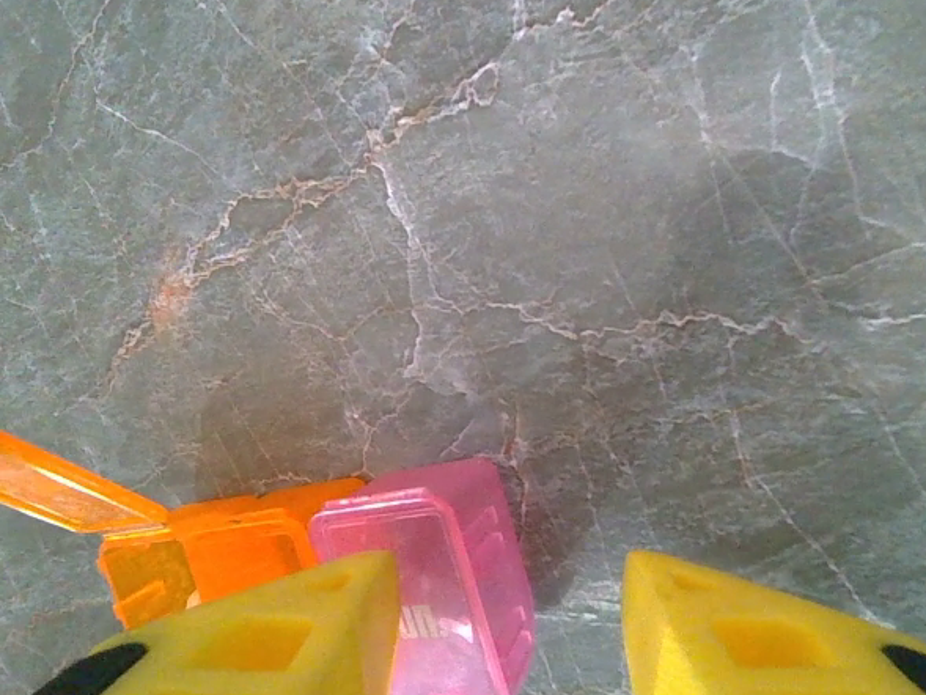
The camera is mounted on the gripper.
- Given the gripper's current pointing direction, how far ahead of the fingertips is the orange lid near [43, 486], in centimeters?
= 1.3
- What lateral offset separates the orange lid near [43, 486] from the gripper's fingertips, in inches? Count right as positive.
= -3.1
